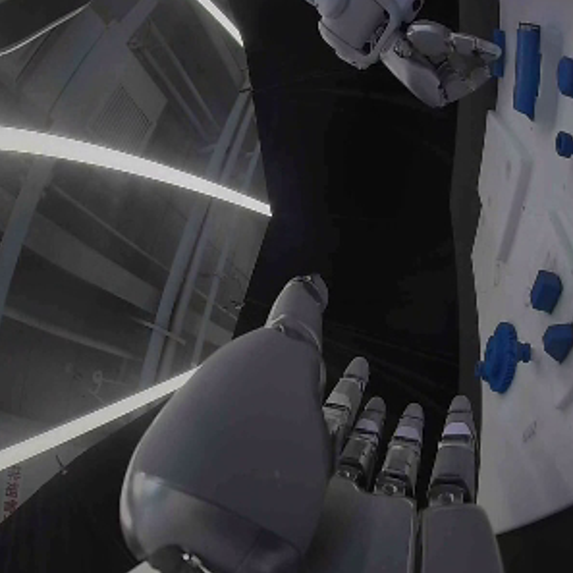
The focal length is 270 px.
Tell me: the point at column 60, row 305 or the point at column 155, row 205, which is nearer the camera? Should be the point at column 60, row 305.
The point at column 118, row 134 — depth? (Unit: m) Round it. Close to 2.1 metres.
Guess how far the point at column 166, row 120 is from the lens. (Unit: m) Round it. I'd estimate 2.5 metres.
